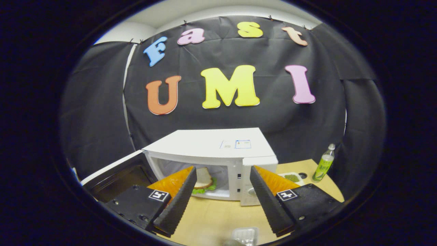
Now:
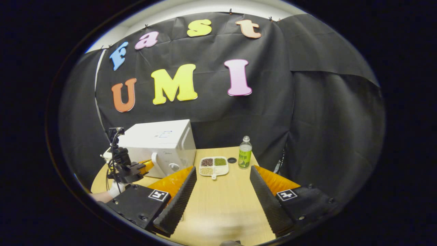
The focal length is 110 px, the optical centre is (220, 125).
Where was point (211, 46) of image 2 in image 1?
[267, 50]
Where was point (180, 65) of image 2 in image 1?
[237, 65]
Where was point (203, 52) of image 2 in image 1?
[260, 54]
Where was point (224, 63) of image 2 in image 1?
[285, 68]
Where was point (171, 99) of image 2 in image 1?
[227, 103]
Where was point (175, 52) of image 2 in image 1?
[229, 51]
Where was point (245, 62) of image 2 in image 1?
[305, 68]
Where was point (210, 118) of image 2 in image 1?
[273, 128]
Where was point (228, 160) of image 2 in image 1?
[300, 175]
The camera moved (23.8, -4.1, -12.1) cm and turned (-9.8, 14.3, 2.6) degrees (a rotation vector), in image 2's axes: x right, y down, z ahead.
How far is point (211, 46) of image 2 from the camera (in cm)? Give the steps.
In image 1: (267, 50)
Lens distortion: too large to triangulate
Estimated depth ~ 60.0 cm
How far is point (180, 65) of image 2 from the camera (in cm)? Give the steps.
In image 1: (237, 65)
Lens distortion: too large to triangulate
Estimated depth ~ 64.6 cm
